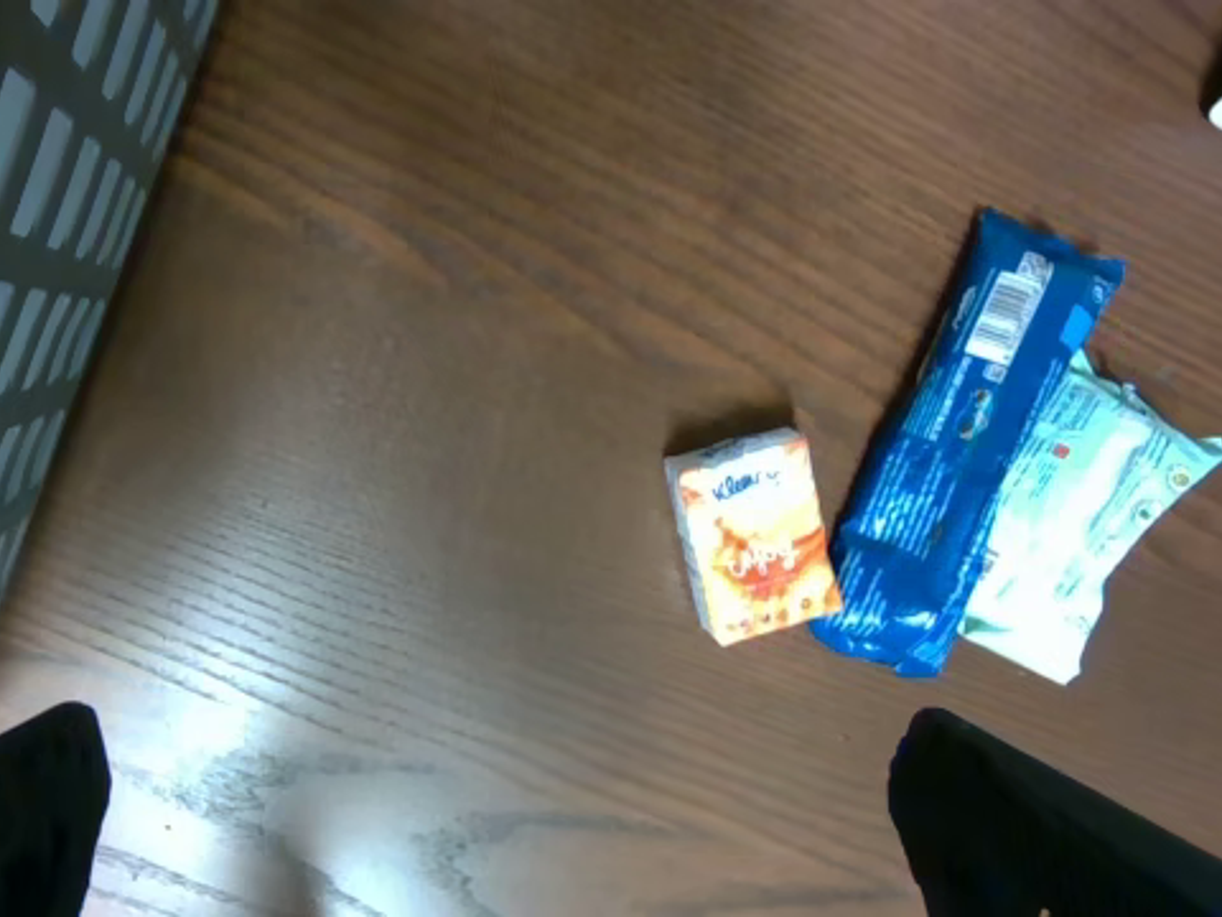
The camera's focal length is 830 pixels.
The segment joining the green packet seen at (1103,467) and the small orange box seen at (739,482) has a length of 15.1 centimetres.
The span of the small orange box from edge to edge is 5.5 centimetres.
